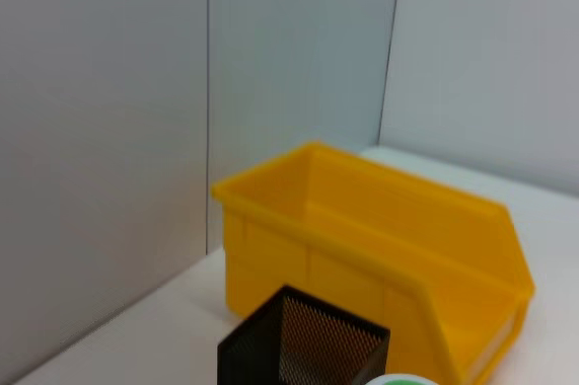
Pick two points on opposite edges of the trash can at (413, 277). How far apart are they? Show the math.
Physical size ≈ 24.4 cm
Edges: (223, 212), (526, 316)
Size in pixels = √((526 − 223)² + (316 − 212)²) = 320 px
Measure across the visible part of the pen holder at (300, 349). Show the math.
Physical size ≈ 9.1 cm
Edges: (227, 335), (389, 335)
Size in pixels = 389 − 227 = 162 px
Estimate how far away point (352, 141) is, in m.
0.86
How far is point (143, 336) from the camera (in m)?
0.51
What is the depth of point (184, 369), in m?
0.47
